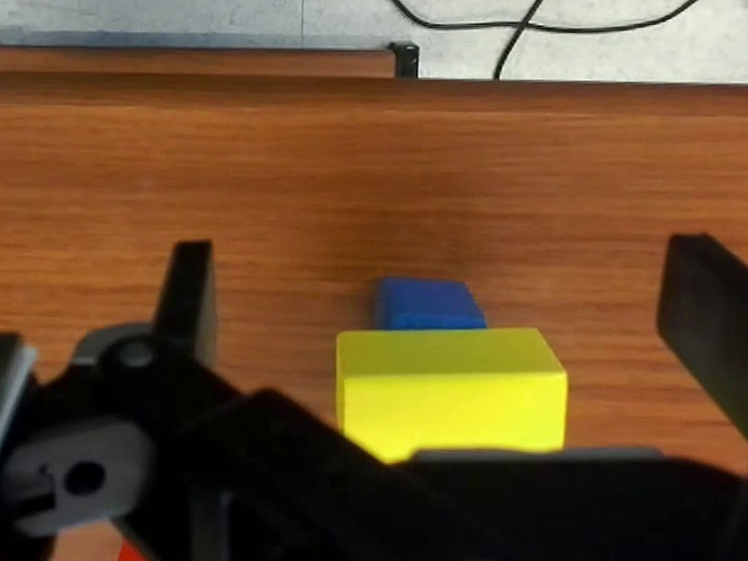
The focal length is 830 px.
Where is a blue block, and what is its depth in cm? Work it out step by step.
Location: (429, 305)
Opposite edges: (375, 303), (477, 303)
Size in pixels = 477 - 375 = 102 px
Actual size ≈ 3.3 cm
Distance from the camera = focal length × actual size / size in pixels = 830 × 3.3 / 102 = 26.9 cm
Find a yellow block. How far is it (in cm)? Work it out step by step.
Location: (452, 391)
Opposite edges: (336, 396), (565, 393)
Size in pixels = √((565 - 336)² + (396 - 393)²) = 229 px
Actual size ≈ 5.8 cm
Distance from the camera = focal length × actual size / size in pixels = 830 × 5.8 / 229 = 21.0 cm
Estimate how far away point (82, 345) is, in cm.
11.7
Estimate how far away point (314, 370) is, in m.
0.29
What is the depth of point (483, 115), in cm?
26.7
